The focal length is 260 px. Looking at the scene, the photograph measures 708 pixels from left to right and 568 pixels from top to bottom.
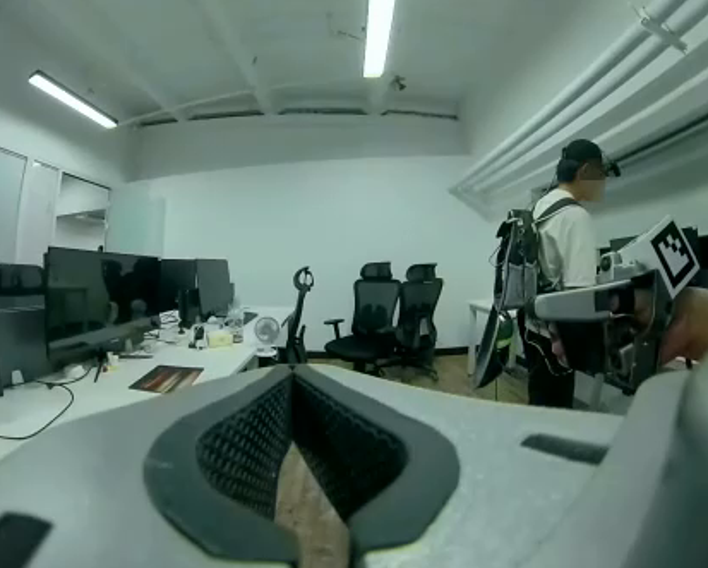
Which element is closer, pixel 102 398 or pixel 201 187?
pixel 102 398

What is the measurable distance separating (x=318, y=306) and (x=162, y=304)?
1.931 meters

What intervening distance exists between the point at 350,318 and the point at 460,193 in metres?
2.149

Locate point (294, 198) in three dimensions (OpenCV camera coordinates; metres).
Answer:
(-0.745, -1.099, 3.135)

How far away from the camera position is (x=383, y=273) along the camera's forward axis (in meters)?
2.608

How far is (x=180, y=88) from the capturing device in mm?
2355

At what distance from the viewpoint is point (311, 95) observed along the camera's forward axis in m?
3.049

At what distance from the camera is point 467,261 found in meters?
3.315

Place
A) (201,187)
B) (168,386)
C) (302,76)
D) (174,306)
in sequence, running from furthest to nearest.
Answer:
1. (201,187)
2. (302,76)
3. (174,306)
4. (168,386)

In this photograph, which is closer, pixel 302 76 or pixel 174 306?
pixel 174 306

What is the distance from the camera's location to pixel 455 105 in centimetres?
332.1

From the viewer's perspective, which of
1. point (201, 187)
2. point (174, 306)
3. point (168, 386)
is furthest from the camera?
point (201, 187)

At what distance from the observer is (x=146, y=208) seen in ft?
9.017

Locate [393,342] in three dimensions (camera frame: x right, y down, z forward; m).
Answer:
(0.368, 0.537, 2.467)

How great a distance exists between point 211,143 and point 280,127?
1.078 m

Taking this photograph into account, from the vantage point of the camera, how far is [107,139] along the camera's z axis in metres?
2.329

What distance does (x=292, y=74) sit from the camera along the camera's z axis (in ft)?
8.175

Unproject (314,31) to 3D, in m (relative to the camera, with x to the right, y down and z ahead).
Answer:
(-0.247, -2.517, 1.874)

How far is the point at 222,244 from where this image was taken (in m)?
3.058

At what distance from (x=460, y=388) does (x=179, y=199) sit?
4165mm

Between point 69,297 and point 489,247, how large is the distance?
3.906m

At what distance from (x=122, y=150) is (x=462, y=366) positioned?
18.867ft

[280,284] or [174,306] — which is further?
[280,284]
